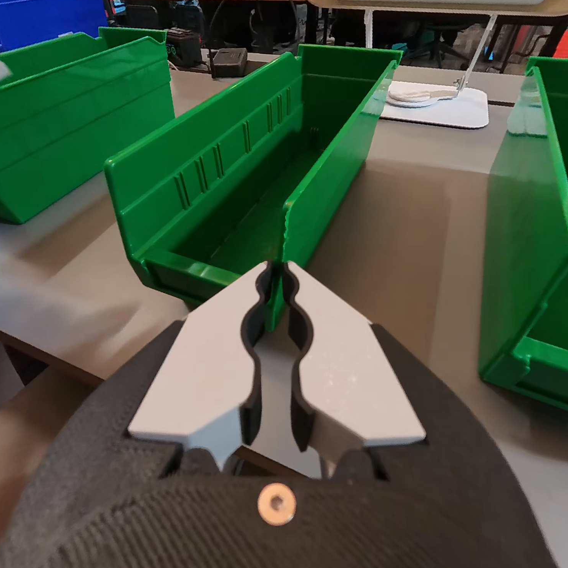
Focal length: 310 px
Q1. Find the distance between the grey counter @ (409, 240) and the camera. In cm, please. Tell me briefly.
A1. 27.2cm.

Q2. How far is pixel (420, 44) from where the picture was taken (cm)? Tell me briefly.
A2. Around 306.6cm.

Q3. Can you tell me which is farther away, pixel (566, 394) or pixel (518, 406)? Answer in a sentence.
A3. It's pixel (518, 406).

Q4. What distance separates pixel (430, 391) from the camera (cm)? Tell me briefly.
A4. Around 7.4cm.

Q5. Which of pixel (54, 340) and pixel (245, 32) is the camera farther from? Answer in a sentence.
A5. Pixel (245, 32) is further.

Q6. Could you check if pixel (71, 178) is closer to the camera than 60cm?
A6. Yes.

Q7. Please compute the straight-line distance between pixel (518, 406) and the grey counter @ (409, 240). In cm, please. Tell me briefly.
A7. Around 14.6cm, point to point.

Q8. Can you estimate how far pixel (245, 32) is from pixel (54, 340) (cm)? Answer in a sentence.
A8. The distance is about 215.0cm.

